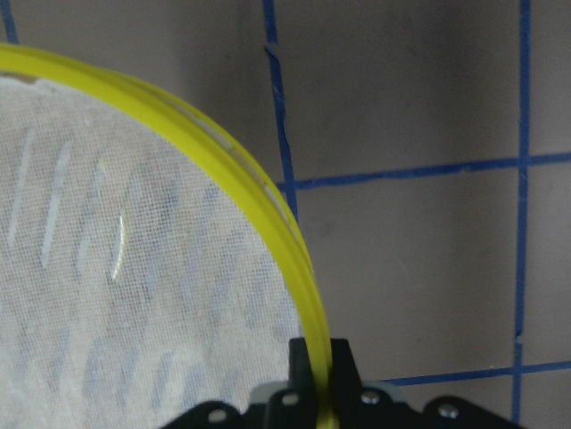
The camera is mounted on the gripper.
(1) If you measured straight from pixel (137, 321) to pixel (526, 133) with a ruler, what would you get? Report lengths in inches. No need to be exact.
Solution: 16 in
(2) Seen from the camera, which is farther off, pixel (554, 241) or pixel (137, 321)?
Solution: pixel (554, 241)
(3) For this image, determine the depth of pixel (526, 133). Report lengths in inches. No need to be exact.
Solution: 16 in
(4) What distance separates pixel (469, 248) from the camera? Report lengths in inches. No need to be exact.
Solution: 17 in
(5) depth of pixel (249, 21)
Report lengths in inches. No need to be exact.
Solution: 15 in
